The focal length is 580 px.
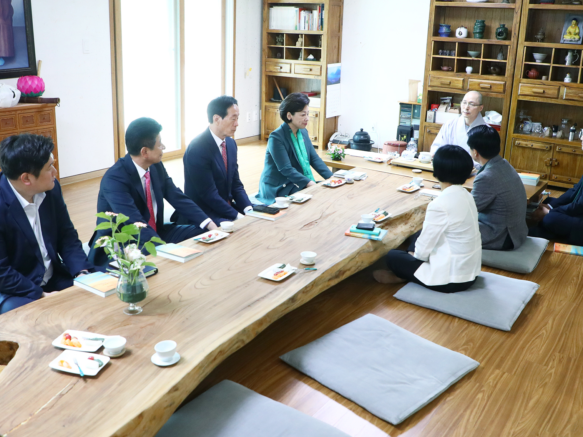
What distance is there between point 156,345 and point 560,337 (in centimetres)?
228

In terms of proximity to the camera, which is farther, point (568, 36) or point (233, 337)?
point (568, 36)

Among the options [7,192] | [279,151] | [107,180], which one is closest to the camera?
[7,192]

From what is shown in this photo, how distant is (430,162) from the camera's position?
5073mm

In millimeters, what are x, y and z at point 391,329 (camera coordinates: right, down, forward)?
(524, 578, 3095)

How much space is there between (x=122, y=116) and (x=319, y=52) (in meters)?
2.95

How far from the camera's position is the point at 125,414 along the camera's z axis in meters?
1.76

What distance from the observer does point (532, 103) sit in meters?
6.75

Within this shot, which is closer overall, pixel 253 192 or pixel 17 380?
pixel 17 380

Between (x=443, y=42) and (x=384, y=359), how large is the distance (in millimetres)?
5211

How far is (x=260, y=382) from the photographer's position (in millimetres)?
2681

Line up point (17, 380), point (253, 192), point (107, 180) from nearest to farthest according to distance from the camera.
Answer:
point (17, 380), point (107, 180), point (253, 192)

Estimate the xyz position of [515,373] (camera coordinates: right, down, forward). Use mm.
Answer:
(1074, 741, 2858)

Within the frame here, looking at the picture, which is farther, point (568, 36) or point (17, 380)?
point (568, 36)

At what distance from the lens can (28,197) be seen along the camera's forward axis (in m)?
2.70

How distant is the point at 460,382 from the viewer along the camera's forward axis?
2.76 m

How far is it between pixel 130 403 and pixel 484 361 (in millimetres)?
1840

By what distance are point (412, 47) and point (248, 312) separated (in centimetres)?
590

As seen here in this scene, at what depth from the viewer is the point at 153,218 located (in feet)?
11.4

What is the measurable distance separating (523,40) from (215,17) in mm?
3739

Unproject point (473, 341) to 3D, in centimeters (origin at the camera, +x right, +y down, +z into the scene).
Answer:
(95, 64, 311)

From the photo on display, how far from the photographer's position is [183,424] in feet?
7.30

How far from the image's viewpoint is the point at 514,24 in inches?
245
